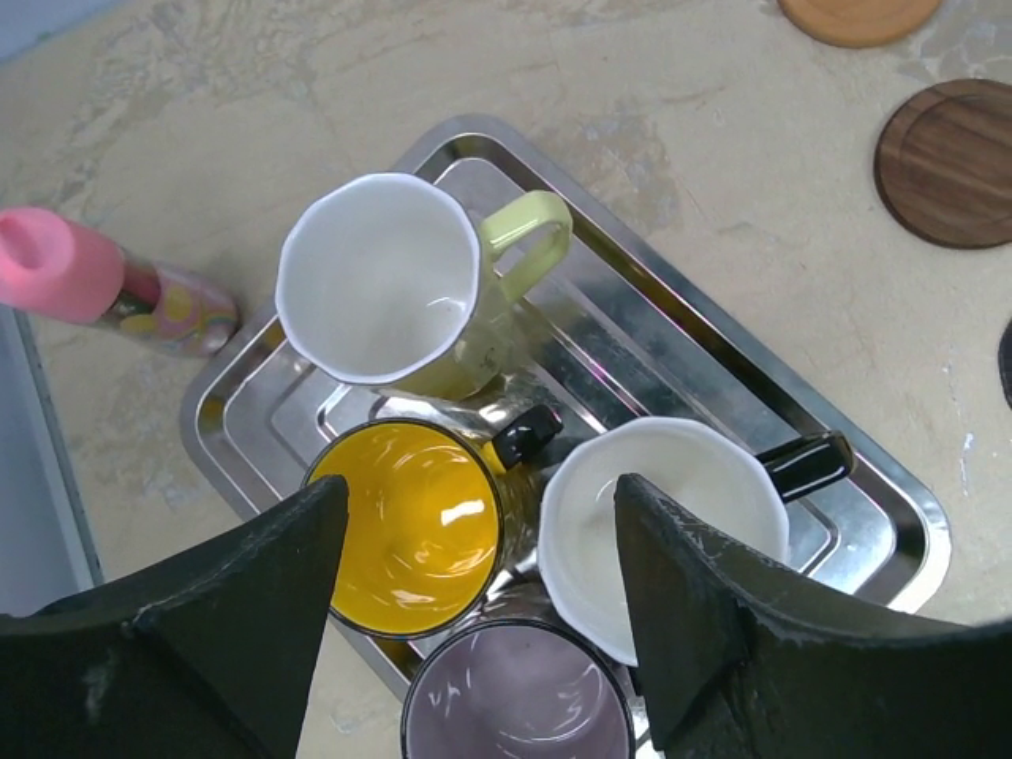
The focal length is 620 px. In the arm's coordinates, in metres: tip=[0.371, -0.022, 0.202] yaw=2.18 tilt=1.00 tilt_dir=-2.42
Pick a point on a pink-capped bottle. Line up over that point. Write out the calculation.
Pink-capped bottle: at (65, 272)
Going straight down, the gripper lands at: (551, 487)
Error right in the image ~ -0.182 m
Error up in the image ~ 0.085 m
Image right, in the arm's axes = (cos(yaw), sin(yaw)) = (cos(2.18), sin(2.18)) = (-0.572, 0.820)
Image up, in the arm's axes = (-sin(yaw), cos(yaw)) = (-0.820, -0.572)
Move = error right * image right + error up * image up = -0.182 * (-0.572, 0.820) + 0.085 * (-0.820, -0.572) = (0.034, -0.198) m
Goal = tip + move = (0.371, -0.022) + (0.034, -0.198) = (0.405, -0.220) m
Distance to move = sqrt(0.034**2 + (-0.198)**2) = 0.201 m
Lined up to begin with (within 0.02 m)? 0.201 >= 0.02, so no
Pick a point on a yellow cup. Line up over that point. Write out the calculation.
Yellow cup: at (440, 502)
Going straight down, the gripper lands at: (551, 487)
Error right in the image ~ -0.059 m
Error up in the image ~ -0.008 m
Image right, in the arm's axes = (cos(yaw), sin(yaw)) = (cos(2.18), sin(2.18)) = (-0.572, 0.820)
Image up, in the arm's axes = (-sin(yaw), cos(yaw)) = (-0.820, -0.572)
Move = error right * image right + error up * image up = -0.059 * (-0.572, 0.820) + (-0.008) * (-0.820, -0.572) = (0.040, -0.044) m
Goal = tip + move = (0.371, -0.022) + (0.040, -0.044) = (0.411, -0.066) m
Distance to move = sqrt(0.040**2 + (-0.044)**2) = 0.059 m
Lined up to begin with (within 0.02 m)? 0.059 >= 0.02, so no
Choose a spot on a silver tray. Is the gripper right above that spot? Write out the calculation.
Silver tray: at (626, 343)
Going straight down, the gripper lands at: (551, 487)
Error right in the image ~ 0.040 m
Error up in the image ~ 0.075 m
Image right, in the arm's axes = (cos(yaw), sin(yaw)) = (cos(2.18), sin(2.18)) = (-0.572, 0.820)
Image up, in the arm's axes = (-sin(yaw), cos(yaw)) = (-0.820, -0.572)
Move = error right * image right + error up * image up = 0.040 * (-0.572, 0.820) + 0.075 * (-0.820, -0.572) = (-0.084, -0.010) m
Goal = tip + move = (0.371, -0.022) + (-0.084, -0.010) = (0.287, -0.032) m
Distance to move = sqrt((-0.084)**2 + (-0.010)**2) = 0.085 m
Lined up (within 0.02 m)? 0.085 >= 0.02, so no
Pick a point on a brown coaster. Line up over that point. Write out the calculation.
Brown coaster: at (943, 157)
Going straight down, the gripper lands at: (551, 487)
Error right in the image ~ 0.204 m
Error up in the image ~ 0.166 m
Image right, in the arm's axes = (cos(yaw), sin(yaw)) = (cos(2.18), sin(2.18)) = (-0.572, 0.820)
Image up, in the arm's axes = (-sin(yaw), cos(yaw)) = (-0.820, -0.572)
Move = error right * image right + error up * image up = 0.204 * (-0.572, 0.820) + 0.166 * (-0.820, -0.572) = (-0.253, 0.072) m
Goal = tip + move = (0.371, -0.022) + (-0.253, 0.072) = (0.118, 0.050) m
Distance to move = sqrt((-0.253)**2 + 0.072**2) = 0.263 m
Lined up to begin with (within 0.02 m)? 0.263 >= 0.02, so no
